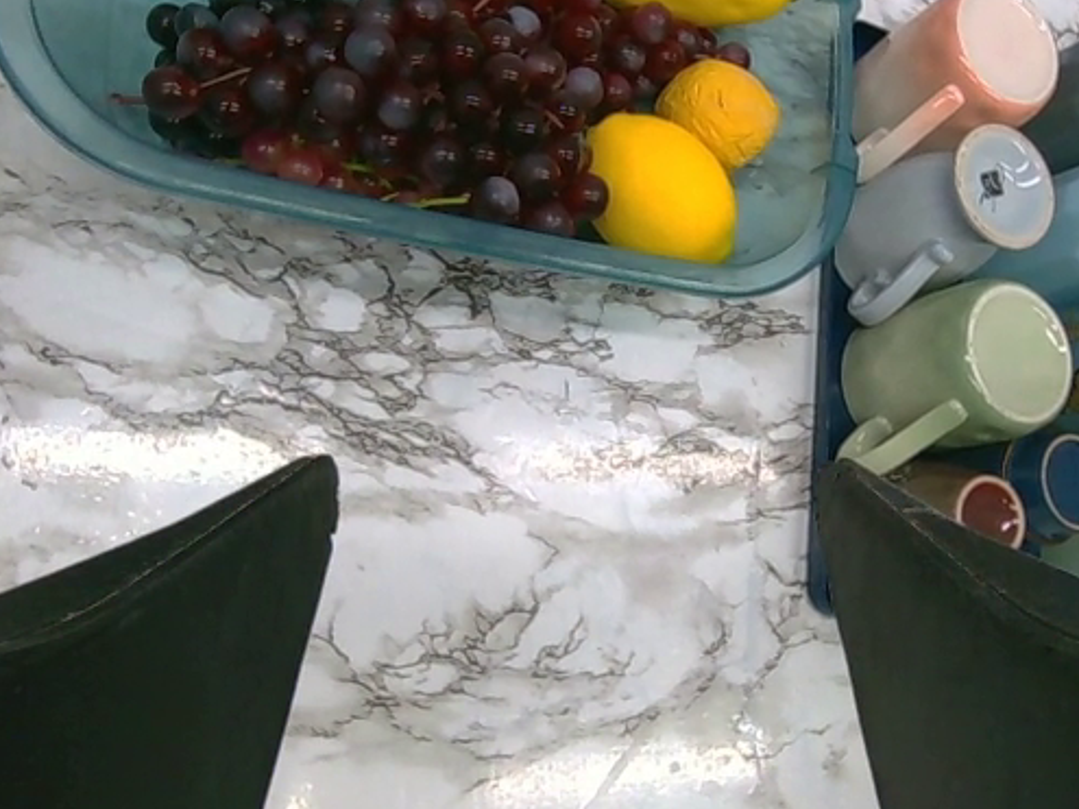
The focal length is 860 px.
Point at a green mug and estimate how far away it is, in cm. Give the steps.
Pixel: (968, 369)
Edge pixels: (847, 400), (1067, 339)
Size in pixels = √((1067 − 847)² + (400 − 339)²) = 228 px
Physical size ≈ 11.6 cm
Depth = focal length × physical size / size in pixels = 860 × 11.6 / 228 = 43.8 cm
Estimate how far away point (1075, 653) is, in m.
0.07
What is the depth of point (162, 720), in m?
0.09
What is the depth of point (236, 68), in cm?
34.0
